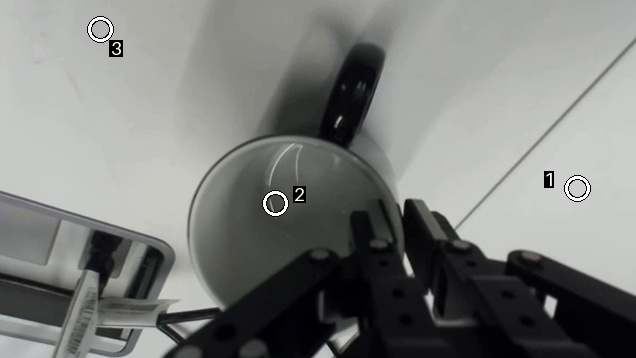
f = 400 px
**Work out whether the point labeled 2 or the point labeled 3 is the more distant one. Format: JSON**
{"result": "point labeled 2"}

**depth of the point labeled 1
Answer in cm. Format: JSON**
{"result_cm": 29.5}

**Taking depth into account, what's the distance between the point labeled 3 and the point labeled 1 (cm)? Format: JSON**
{"result_cm": 32.4}

